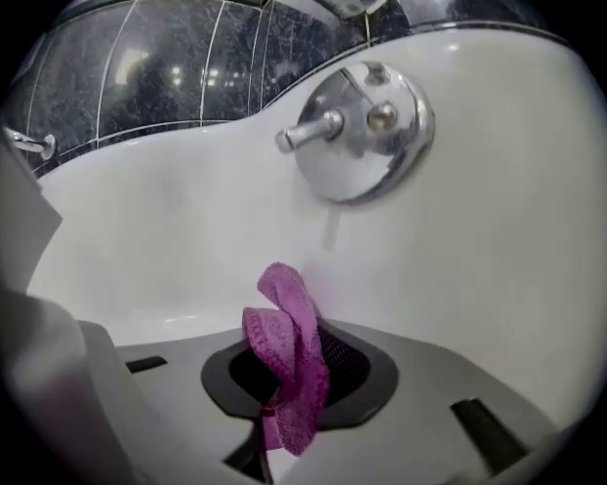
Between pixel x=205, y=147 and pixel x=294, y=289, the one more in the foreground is pixel x=294, y=289.
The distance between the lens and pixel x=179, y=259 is 21.0 centimeters.
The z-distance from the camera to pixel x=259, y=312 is 8.5 centimeters.
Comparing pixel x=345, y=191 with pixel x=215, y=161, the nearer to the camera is pixel x=345, y=191.
